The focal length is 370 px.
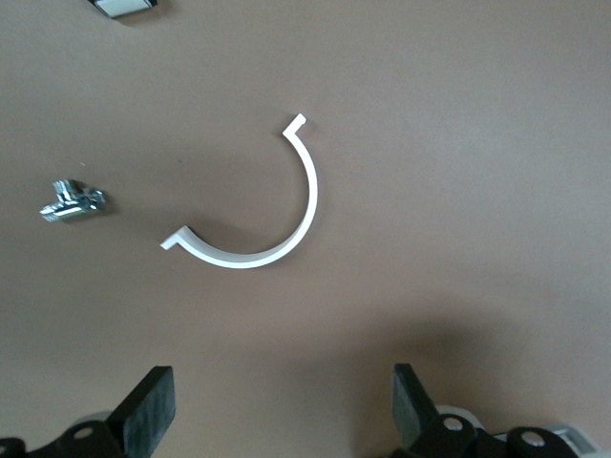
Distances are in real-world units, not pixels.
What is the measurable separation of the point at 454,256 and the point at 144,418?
1.152 feet

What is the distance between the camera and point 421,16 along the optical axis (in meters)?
0.34

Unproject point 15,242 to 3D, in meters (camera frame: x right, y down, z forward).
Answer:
(-0.315, 0.010, 0.395)

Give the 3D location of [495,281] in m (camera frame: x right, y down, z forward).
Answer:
(0.208, 0.054, 0.408)

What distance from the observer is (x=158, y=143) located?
1.211 feet

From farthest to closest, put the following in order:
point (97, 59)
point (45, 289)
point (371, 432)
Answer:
point (371, 432) > point (45, 289) > point (97, 59)

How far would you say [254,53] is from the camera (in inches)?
13.71

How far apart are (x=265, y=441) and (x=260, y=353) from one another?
12.7 cm

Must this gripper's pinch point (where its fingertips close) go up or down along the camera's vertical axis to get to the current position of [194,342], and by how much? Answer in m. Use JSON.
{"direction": "down", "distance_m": 0.064}

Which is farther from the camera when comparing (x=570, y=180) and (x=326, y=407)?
(x=326, y=407)

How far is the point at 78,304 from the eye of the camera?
16.30 inches

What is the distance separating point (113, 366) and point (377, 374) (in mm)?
314

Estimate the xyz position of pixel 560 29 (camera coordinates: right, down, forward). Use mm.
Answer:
(236, -191, 343)

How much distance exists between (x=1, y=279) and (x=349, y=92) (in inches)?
16.77

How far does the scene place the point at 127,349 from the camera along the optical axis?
0.43 meters

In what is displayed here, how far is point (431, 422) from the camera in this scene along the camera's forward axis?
0.357 feet

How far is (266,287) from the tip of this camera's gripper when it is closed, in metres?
0.25

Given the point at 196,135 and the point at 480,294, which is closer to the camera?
the point at 196,135

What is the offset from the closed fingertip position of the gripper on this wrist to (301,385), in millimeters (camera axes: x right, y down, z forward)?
(2, 121, 278)

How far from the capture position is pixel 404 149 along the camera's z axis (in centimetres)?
37.1

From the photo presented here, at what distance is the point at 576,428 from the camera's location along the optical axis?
45.2cm

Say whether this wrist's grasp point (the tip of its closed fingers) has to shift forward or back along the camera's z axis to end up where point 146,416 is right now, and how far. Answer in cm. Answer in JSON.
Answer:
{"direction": "back", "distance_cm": 3.9}

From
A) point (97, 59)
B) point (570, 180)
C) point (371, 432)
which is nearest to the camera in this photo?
point (97, 59)

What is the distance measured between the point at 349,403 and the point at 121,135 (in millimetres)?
394

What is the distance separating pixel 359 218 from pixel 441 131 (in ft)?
0.39

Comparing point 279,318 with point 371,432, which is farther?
point 371,432

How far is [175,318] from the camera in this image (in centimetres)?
41.8
